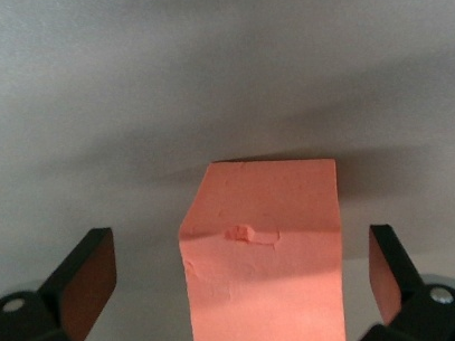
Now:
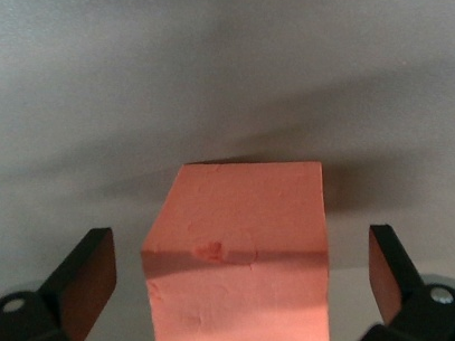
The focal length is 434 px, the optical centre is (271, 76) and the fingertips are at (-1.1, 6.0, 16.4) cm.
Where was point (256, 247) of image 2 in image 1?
[278, 230]
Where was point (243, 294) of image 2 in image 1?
[267, 271]
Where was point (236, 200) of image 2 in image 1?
[259, 192]
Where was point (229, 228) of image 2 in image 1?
[254, 214]
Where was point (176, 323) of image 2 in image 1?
[208, 298]
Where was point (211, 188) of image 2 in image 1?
[237, 182]
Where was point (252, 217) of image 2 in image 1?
[274, 205]
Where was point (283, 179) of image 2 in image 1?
[300, 173]
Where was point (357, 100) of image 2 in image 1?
[366, 102]
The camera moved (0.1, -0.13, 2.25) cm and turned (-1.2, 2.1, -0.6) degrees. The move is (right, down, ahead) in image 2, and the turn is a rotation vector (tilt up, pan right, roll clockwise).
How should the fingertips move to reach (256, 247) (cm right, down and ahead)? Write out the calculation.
In image 1: (278, 230)
Lens distortion: small
Without the rotation = (278, 230) rotated by (1.2, -2.1, 0.6) degrees = (261, 220)
Parallax in y = 220 − 247 = -27 px
Pixels from centre = 220 − 76 = 144 px
Depth = (focal length × move down − pixels from centre × move ahead) ÷ parallax = (434 × (-0.13) − 144 × 2.25) ÷ (-27) = (-56.42 − 324) ÷ (-27) = -380.42 ÷ (-27) = 14.1 cm
Right of the camera = (x − centre x) × depth ÷ focal length = (256 − 271) × 14.1 ÷ 434 = -0.5 cm
Down from the camera = (y − centre y) × depth ÷ focal length = (247 − 76) × 14.1 ÷ 434 = 5.6 cm
Offset = (right, down, depth) − fingertips = (-0.5, 5.6, 14.1) − (-1.1, 6.0, 16.4) = (0.6, -0.4, -2.3) cm
Is that point where the fingertips would close? yes
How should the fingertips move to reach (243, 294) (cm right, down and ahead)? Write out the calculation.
In image 1: (267, 271)
Lens distortion: small
Without the rotation = (267, 271) rotated by (1.2, -2.1, 0.6) degrees = (249, 260)
Parallax in y = 260 − 294 = -34 px
Pixels from centre = 260 − 76 = 184 px
Depth = (focal length × move down − pixels from centre × move ahead) ÷ parallax = (434 × (-0.13) − 184 × 2.25) ÷ (-34) = (-56.42 − 414) ÷ (-34) = -470.42 ÷ (-34) = 13.8 cm
Right of the camera = (x − centre x) × depth ÷ focal length = (243 − 271) × 13.8 ÷ 434 = -0.9 cm
Down from the camera = (y − centre y) × depth ÷ focal length = (294 − 76) × 13.8 ÷ 434 = 6.9 cm
Offset = (right, down, depth) − fingertips = (-0.9, 6.9, 13.8) − (-1.1, 6.0, 16.4) = (0.2, 0.9, -2.6) cm
Is that point where the fingertips would close? maybe
